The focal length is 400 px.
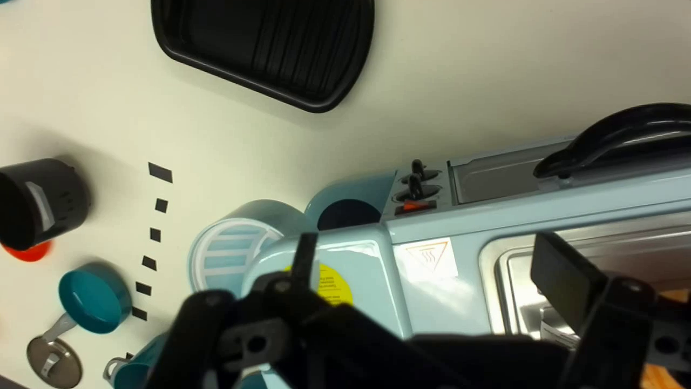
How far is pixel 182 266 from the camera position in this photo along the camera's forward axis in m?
0.591

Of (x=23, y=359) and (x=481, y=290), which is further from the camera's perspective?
(x=23, y=359)

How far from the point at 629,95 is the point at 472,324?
315 mm

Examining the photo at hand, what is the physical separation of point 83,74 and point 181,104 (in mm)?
142

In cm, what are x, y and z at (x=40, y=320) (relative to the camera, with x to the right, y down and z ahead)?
(-53.0, 21.6, 68.5)

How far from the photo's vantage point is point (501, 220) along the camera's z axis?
0.754 ft

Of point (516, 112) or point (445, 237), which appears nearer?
point (445, 237)

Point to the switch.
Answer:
[415, 205]

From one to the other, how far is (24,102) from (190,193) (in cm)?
26.9

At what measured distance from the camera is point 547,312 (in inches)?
9.96

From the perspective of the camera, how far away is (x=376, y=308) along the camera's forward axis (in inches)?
9.85

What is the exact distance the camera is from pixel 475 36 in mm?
416

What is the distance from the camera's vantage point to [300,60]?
1.517 feet

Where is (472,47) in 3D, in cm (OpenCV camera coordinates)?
(13.3, -15.7, 41.9)

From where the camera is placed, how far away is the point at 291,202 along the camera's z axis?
0.520 m

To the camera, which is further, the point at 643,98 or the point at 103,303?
the point at 103,303

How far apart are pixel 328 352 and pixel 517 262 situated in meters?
0.183

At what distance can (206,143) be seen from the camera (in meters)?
0.520
